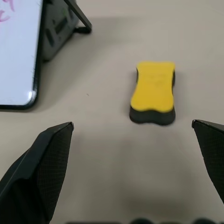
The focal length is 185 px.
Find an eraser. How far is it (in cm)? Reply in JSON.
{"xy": [152, 93], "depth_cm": 14.5}
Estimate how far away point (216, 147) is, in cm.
8.0
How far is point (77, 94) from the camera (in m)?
0.173
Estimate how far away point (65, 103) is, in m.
0.167
